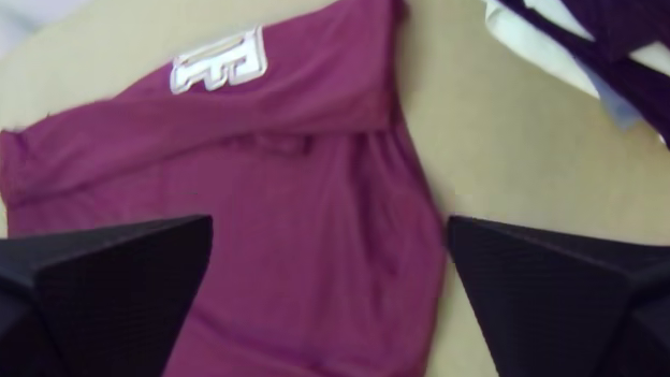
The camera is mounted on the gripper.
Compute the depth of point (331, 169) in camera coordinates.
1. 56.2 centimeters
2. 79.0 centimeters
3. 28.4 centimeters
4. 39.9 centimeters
3. 28.4 centimeters
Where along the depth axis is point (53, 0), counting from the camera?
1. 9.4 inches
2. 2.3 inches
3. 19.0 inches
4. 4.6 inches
3. 19.0 inches
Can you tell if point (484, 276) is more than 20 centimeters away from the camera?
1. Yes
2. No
2. No
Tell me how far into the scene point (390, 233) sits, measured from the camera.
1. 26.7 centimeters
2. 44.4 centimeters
1. 26.7 centimeters
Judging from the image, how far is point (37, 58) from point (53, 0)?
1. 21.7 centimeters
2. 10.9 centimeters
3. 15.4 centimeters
3. 15.4 centimeters
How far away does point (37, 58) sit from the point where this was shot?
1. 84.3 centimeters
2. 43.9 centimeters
2. 43.9 centimeters
